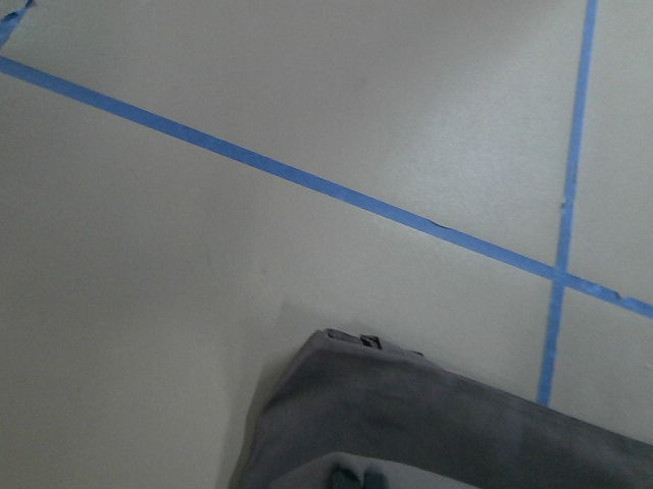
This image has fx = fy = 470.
Which is the far one, the surface at (x=253, y=195) or the surface at (x=12, y=401)?
Answer: From the camera's viewpoint, the farther of the surface at (x=253, y=195) and the surface at (x=12, y=401) is the surface at (x=253, y=195).
What is the distance between the surface at (x=12, y=401) and the surface at (x=253, y=195), measured point to point?
Answer: The estimated distance from the surface at (x=253, y=195) to the surface at (x=12, y=401) is 17.3 cm.
Estimate depth: the surface at (x=390, y=188).
Answer: The camera is separated from the surface at (x=390, y=188) by 32.6 cm.
Could you estimate how far the surface at (x=533, y=214) is from the camera?
Answer: As far as I can tell, the surface at (x=533, y=214) is 34.6 cm from the camera.
